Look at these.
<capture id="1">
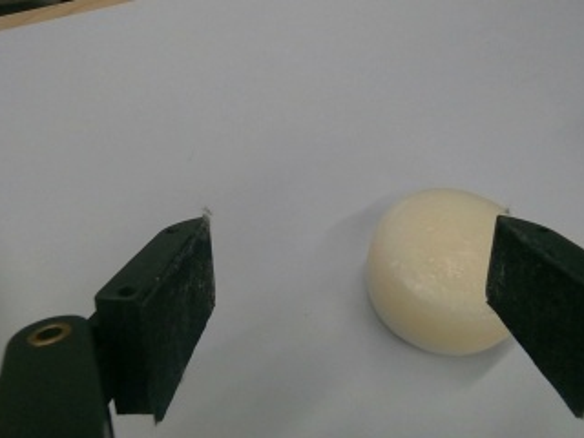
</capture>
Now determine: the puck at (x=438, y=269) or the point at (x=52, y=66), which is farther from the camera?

point at (x=52, y=66)

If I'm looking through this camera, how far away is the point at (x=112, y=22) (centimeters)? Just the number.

31.1

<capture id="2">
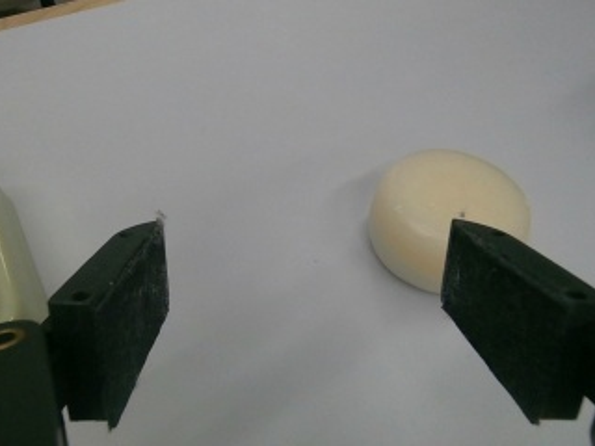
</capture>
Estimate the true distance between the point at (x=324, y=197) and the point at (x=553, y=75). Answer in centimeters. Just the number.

21.3

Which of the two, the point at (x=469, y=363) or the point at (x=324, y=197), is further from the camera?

point at (x=324, y=197)

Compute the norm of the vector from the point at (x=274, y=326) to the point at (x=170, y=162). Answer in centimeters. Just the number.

11.4

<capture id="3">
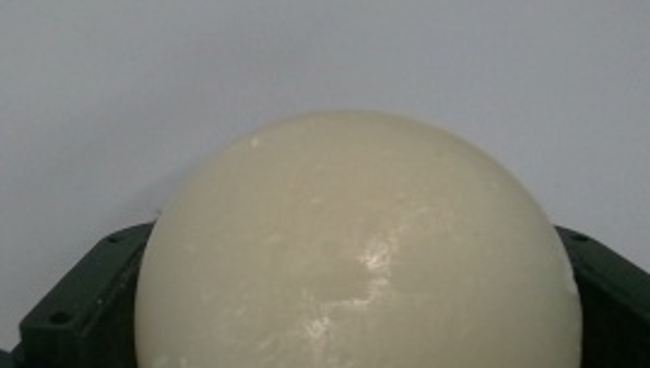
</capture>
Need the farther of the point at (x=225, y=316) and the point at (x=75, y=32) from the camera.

point at (x=75, y=32)

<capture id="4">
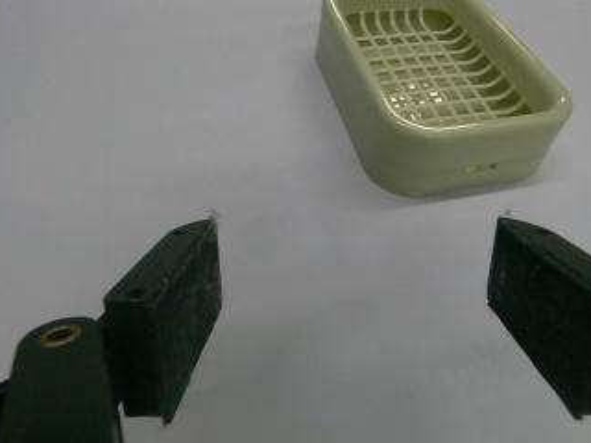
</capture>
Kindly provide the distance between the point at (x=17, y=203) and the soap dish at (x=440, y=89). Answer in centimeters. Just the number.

18.8

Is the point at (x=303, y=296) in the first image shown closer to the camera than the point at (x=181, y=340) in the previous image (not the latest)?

nope

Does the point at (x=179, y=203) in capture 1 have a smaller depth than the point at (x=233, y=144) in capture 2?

yep

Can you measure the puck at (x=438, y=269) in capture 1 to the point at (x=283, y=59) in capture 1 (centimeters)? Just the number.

20.2

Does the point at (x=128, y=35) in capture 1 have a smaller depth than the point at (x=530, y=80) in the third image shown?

nope

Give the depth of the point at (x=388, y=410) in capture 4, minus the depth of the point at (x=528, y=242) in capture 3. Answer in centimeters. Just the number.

4.6

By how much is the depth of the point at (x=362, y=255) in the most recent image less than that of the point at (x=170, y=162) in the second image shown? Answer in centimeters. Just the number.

7.5

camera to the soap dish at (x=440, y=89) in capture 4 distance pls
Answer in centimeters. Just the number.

18.6

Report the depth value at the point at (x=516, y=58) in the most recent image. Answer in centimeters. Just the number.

18.0

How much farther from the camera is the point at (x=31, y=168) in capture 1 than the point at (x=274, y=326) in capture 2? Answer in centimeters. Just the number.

4.6

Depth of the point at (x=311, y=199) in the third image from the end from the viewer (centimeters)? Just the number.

21.8

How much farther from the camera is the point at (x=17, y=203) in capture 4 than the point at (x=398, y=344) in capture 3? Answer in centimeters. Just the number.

10.0

